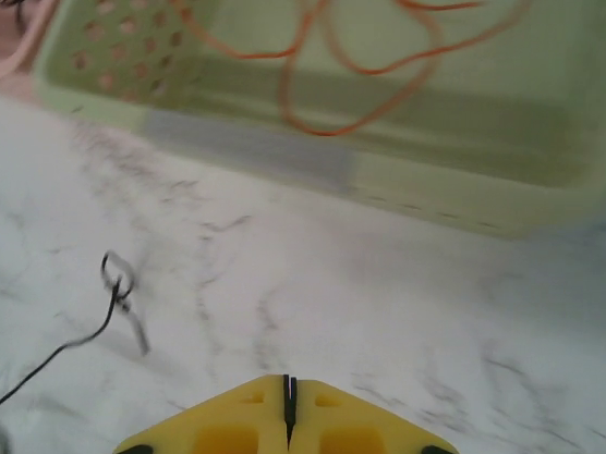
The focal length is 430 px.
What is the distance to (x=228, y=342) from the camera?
210 mm

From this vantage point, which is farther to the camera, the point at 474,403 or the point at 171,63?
the point at 171,63

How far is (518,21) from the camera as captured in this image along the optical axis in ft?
0.667

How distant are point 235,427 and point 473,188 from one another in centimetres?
8.2

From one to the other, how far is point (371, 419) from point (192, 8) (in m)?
0.242

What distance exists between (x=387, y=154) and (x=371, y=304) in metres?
0.071

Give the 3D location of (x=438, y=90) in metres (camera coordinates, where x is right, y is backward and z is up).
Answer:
(0.064, -0.207, 0.064)

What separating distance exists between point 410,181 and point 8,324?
25.8 cm

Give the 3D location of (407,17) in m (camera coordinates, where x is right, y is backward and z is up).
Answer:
(0.052, -0.220, 0.106)

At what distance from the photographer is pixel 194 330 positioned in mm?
216

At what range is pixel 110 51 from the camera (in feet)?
0.660

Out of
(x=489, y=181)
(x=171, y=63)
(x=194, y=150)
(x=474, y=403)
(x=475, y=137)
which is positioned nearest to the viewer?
(x=489, y=181)

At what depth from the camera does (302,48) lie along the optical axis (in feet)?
0.767

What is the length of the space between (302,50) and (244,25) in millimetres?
42

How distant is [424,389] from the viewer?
0.180 metres

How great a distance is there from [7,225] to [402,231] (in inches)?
9.82

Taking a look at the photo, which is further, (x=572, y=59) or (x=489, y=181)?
(x=572, y=59)

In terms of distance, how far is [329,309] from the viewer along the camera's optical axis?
0.655ft

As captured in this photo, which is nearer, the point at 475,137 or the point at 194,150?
the point at 194,150

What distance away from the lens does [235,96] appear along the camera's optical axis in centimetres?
23.9

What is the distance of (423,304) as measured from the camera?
0.189 m

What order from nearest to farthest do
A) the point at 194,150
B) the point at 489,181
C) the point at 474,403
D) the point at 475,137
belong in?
the point at 489,181, the point at 194,150, the point at 474,403, the point at 475,137

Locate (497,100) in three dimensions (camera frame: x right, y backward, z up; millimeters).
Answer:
(87, -197, 57)
